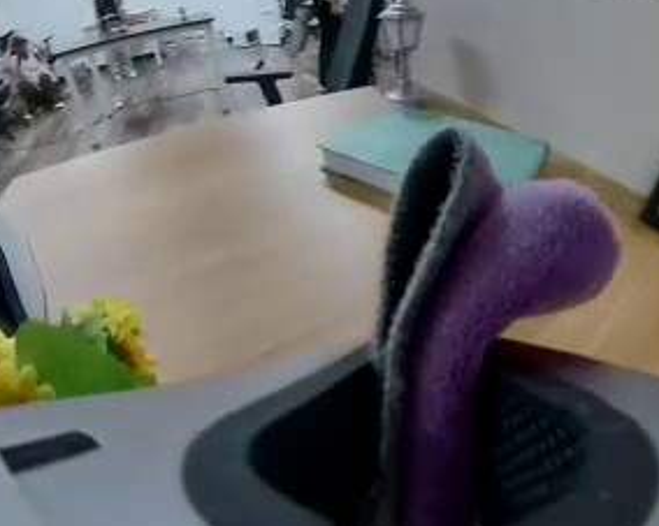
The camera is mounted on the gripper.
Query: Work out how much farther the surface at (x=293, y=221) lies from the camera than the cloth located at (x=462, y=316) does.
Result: 29.5cm.
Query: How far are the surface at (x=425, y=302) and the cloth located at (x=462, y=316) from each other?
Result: 1.0cm.
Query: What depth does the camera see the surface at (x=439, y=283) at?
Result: 8.5cm.
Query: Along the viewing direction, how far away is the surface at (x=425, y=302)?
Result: 8.6cm.
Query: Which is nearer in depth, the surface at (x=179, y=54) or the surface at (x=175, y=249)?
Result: The surface at (x=175, y=249).
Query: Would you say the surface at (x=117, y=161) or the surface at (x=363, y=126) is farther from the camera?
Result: The surface at (x=117, y=161).
